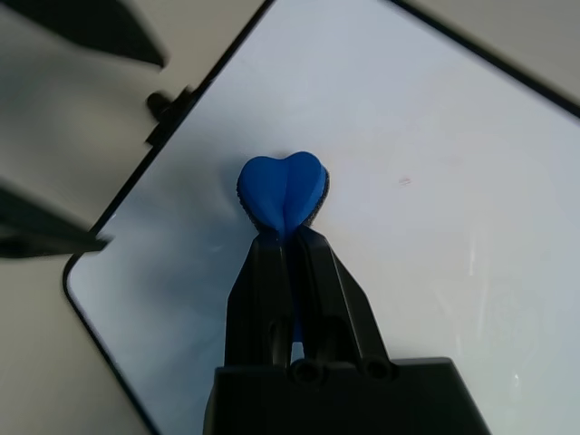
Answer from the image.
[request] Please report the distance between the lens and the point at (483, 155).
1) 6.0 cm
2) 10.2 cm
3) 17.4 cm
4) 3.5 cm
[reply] 3) 17.4 cm
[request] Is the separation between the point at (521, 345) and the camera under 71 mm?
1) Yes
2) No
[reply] 2) No
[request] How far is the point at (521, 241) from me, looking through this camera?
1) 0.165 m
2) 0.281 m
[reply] 1) 0.165 m
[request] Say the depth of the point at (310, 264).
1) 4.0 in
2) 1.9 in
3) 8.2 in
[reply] 1) 4.0 in
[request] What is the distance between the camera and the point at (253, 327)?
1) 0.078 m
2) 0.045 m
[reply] 1) 0.078 m
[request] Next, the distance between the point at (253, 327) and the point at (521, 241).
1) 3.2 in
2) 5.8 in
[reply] 2) 5.8 in
